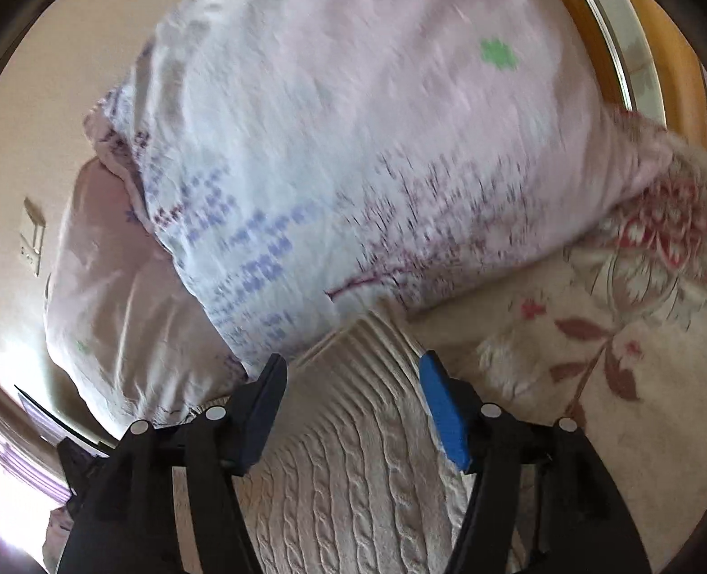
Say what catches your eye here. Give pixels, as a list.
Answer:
- wall switch (32,238)

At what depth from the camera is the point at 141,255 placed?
0.221 meters

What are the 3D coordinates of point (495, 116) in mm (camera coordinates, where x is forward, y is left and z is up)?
(105, -70, 85)

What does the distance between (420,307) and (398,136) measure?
105 mm

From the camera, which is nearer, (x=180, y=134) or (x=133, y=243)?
(x=180, y=134)

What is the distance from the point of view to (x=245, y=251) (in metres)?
0.173

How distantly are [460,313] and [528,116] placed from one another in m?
0.129

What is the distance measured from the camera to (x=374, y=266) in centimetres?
15.6

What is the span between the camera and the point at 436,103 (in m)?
0.110

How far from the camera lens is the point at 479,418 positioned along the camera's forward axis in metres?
0.072

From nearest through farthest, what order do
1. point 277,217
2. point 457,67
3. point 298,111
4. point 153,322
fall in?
1. point 457,67
2. point 298,111
3. point 277,217
4. point 153,322

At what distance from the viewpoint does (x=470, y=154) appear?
117mm

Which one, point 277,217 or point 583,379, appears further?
point 277,217

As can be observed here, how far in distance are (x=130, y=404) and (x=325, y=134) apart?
403mm

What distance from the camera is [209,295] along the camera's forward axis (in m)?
0.206

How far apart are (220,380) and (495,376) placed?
277mm

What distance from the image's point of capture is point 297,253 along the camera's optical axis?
0.531ft

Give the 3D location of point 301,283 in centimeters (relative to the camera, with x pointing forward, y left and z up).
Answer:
(17.1, 3.3, 0.2)
